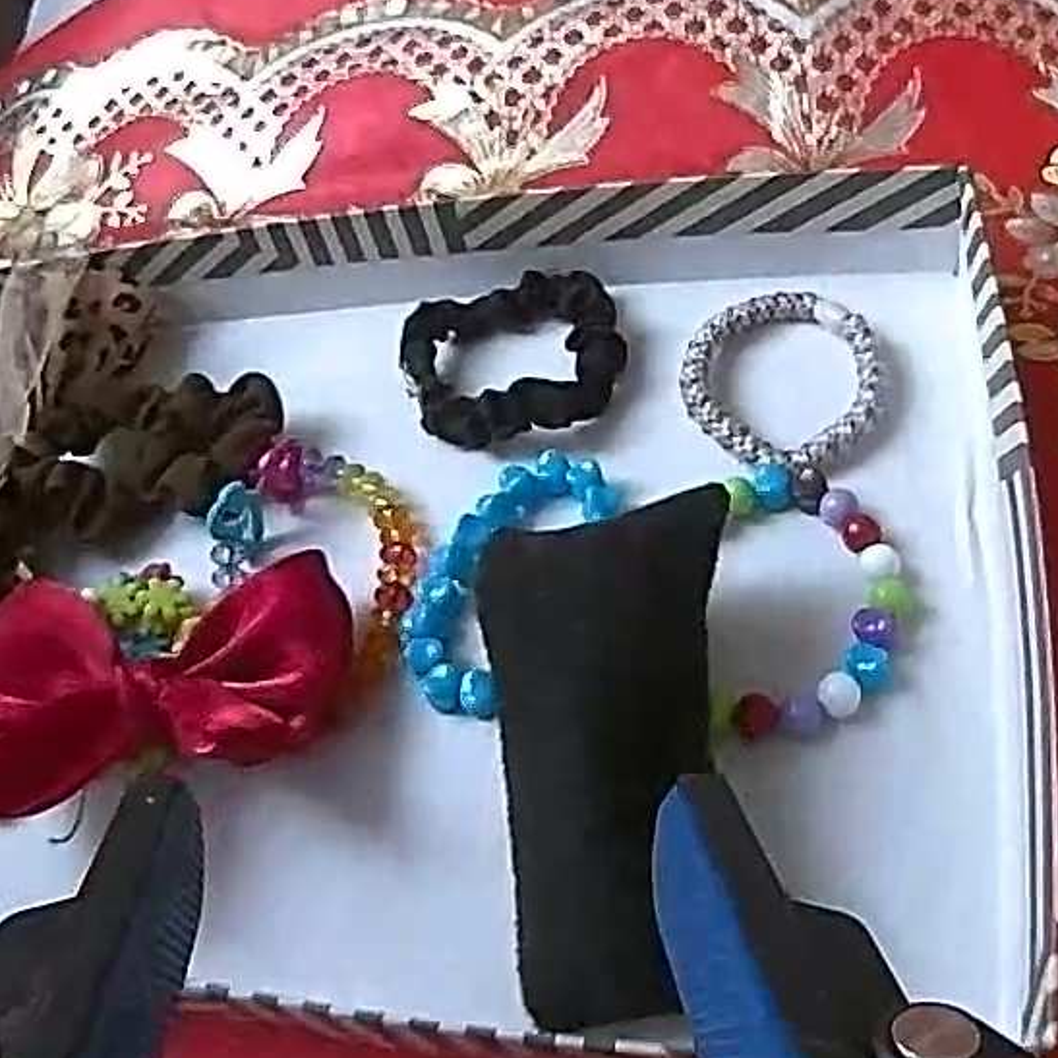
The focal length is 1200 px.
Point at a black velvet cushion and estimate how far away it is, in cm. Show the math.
Pixel: (596, 621)
Opposite edges: (503, 748), (707, 763)
Size in pixels = √((707 - 503)² + (763 - 748)²) = 205 px
Physical size ≈ 4.0 cm
Depth = focal length · physical size / size in pixels = 1200 · 4.0 / 205 = 23.4 cm
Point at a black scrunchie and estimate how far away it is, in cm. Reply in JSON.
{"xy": [469, 420], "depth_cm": 31.6}
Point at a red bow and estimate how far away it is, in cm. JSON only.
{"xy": [49, 691], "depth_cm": 27.5}
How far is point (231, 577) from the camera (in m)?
0.309
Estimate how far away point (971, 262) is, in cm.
27.9
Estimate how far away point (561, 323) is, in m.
0.340
